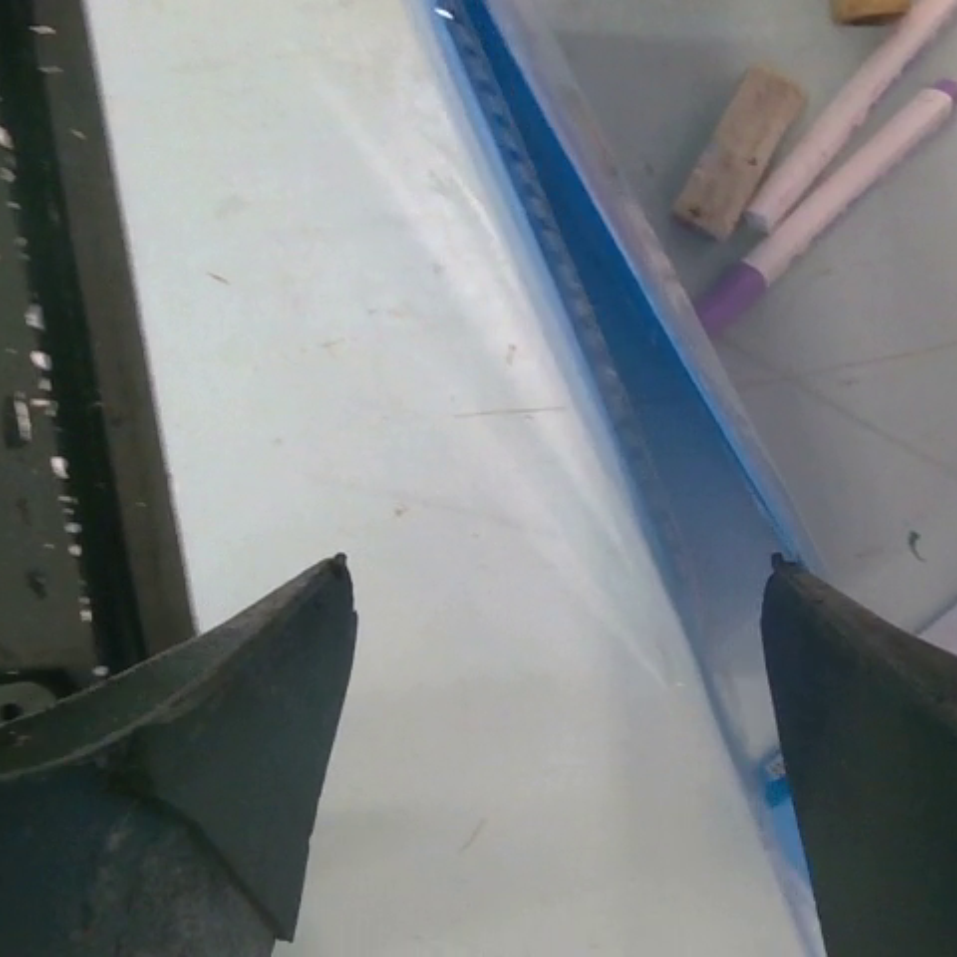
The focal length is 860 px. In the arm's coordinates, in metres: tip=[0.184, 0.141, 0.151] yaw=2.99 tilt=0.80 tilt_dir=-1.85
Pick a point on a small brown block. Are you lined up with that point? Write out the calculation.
Small brown block: pixel (766, 104)
Where the gripper would land if it went straight down: (505, 488)
Gap right in the image ≈ 0.083 m
Gap up in the image ≈ 0.124 m
Image right, in the arm's axes = (cos(yaw), sin(yaw)) = (cos(2.99), sin(2.99)) = (-0.989, 0.151)
Image up, in the arm's axes = (-sin(yaw), cos(yaw)) = (-0.151, -0.989)
Move = gap right × image right + gap up × image up = 0.083 × (-0.989, 0.151) + 0.124 × (-0.151, -0.989) = (-0.101, -0.110) m
Target = tip + move = (0.184, 0.141) + (-0.101, -0.110) = (0.083, 0.031) m
Distance to move = √((-0.101)² + (-0.110)²) = 0.149 m
Lined up (within 0.02 m)? 0.149 ≥ 0.02, so no
